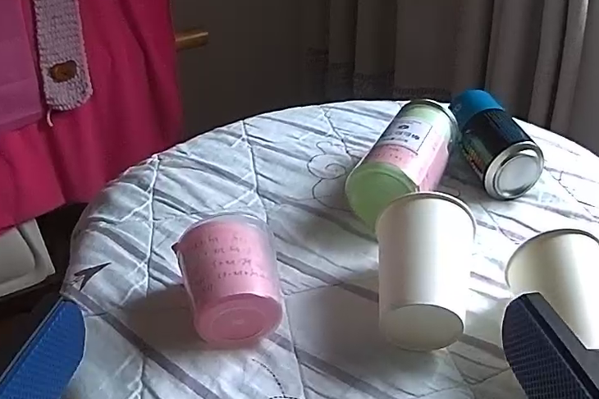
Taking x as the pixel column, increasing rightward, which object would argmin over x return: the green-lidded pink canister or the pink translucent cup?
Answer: the pink translucent cup
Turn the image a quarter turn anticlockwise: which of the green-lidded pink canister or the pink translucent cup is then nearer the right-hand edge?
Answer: the pink translucent cup
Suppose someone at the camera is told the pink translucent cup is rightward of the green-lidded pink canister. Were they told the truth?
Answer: no
